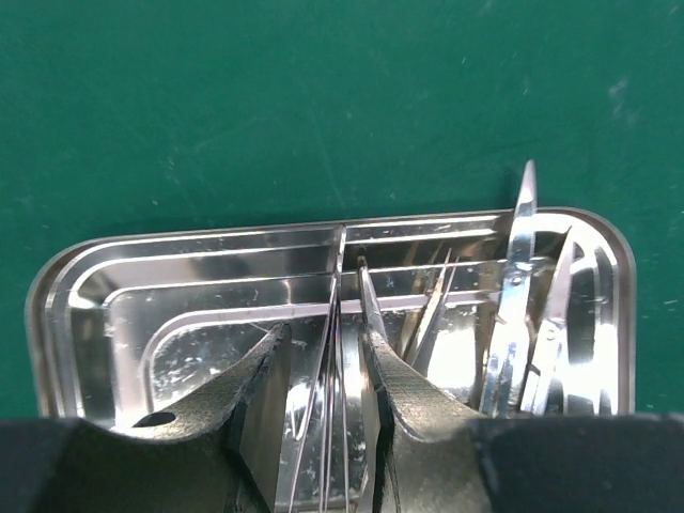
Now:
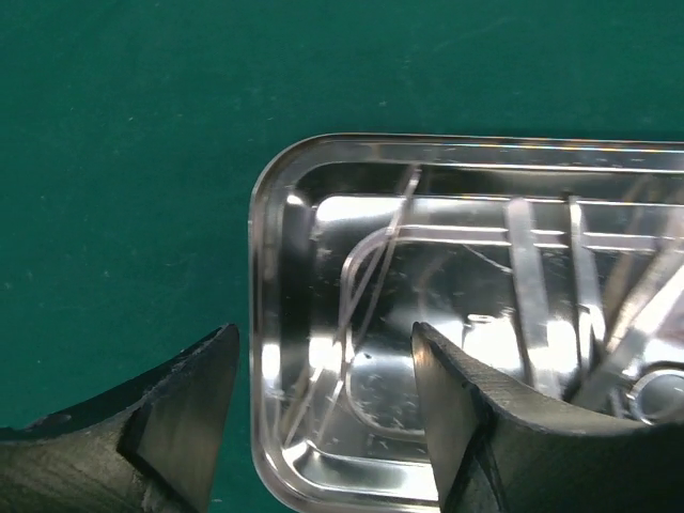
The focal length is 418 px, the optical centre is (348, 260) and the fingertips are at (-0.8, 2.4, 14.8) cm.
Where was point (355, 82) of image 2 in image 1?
[124, 185]
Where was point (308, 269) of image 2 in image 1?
[107, 365]
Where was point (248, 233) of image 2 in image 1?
[32, 341]
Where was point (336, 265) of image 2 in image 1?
[134, 358]
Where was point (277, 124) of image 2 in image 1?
[51, 231]
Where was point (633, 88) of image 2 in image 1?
[375, 170]
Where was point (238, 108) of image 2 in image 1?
[11, 218]
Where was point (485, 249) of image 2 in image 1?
[270, 325]
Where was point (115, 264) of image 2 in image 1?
out of view
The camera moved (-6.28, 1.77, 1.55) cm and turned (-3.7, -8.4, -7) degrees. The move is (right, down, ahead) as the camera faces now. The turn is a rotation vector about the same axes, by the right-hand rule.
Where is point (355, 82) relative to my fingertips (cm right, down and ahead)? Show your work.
Match in image 1: (124, 185)
Lens distortion: small
Without the rotation = (124, 185) rotated by (3.7, 8.4, 7) degrees = (206, 140)
Parallax in x = 206 - 355 = -149 px
Pixels from centre = 206 - 348 = -142 px
Depth = (focal length * move right - pixels from centre * move ahead) / parallax = (418 * (-6.28) - (-142) * 1.55) / (-149) = (-2625.04 - (-220.1)) / (-149) = -2404.94 / (-149) = 16.1 cm
Right of the camera = (x - centre x) * depth / focal length = (355 - 348) * 16.1 / 418 = 0.3 cm
Down from the camera = (y - centre y) * depth / focal length = (82 - 260) * 16.1 / 418 = -6.9 cm
From the fingertips = (right, down, depth) - fingertips = (0.3, -6.9, 16.1) - (-0.8, 2.4, 14.8) = (1.1, -9.3, 1.3) cm
Would the fingertips close on that exact spot? no
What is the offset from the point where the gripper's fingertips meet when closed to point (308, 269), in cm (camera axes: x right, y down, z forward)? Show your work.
Match in image 1: (107, 365)
Lens distortion: small
Without the rotation = (107, 365) rotated by (3.7, 8.4, 7) degrees = (177, 306)
Parallax in x = 177 - 308 = -131 px
Pixels from centre = 177 - 348 = -171 px
Depth = (focal length * move right - pixels from centre * move ahead) / parallax = (418 * (-6.28) - (-171) * 1.55) / (-131) = (-2625.04 - (-265.05)) / (-131) = -2359.99 / (-131) = 18.0 cm
Right of the camera = (x - centre x) * depth / focal length = (308 - 348) * 18.0 / 418 = -1.7 cm
Down from the camera = (y - centre y) * depth / focal length = (269 - 260) * 18.0 / 418 = 0.4 cm
From the fingertips = (right, down, depth) - fingertips = (-1.7, 0.4, 18.0) - (-0.8, 2.4, 14.8) = (-0.9, -2.0, 3.2) cm
Would the fingertips close on that exact spot? no
